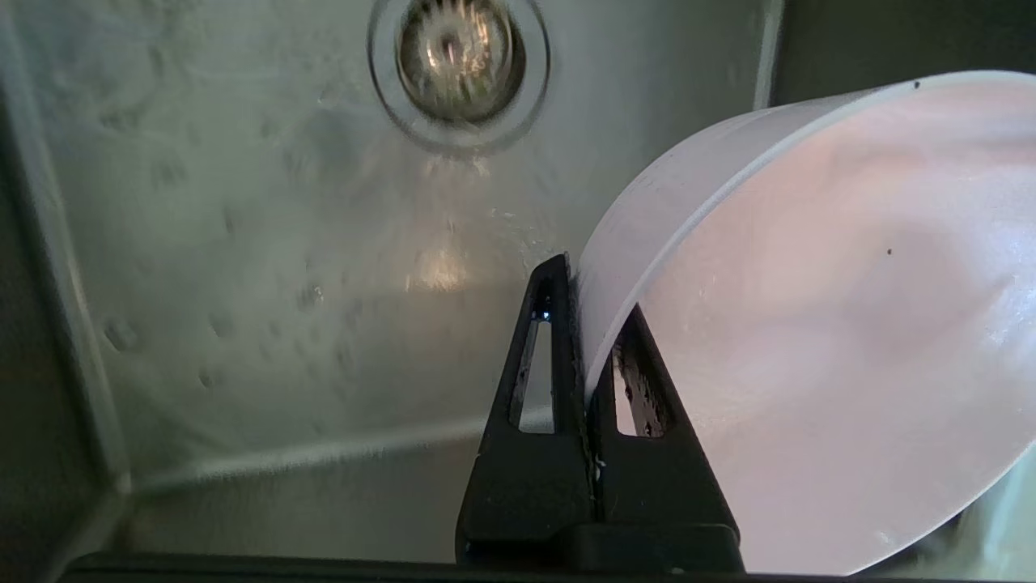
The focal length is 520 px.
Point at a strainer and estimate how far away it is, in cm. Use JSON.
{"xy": [459, 61], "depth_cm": 33.0}
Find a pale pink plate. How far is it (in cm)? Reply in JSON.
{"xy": [808, 364], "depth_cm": 19.5}
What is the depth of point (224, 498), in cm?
33.9
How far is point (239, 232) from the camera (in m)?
0.32
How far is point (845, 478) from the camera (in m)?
0.18
